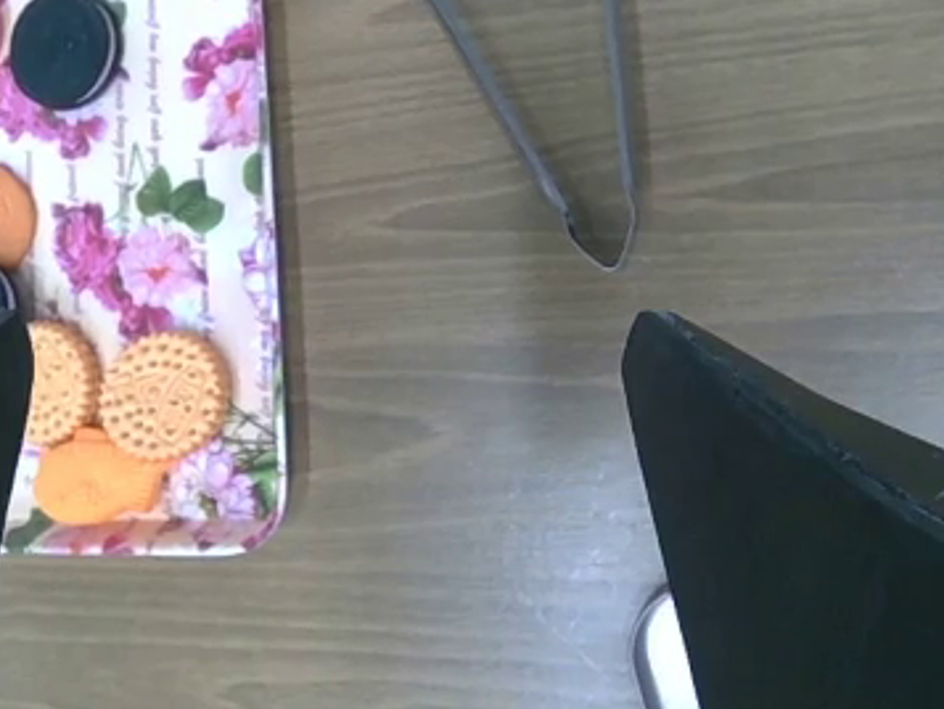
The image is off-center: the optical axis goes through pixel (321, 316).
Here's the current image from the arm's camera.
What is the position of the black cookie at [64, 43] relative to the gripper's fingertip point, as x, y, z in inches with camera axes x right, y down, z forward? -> -3.8, -4.7, 9.5
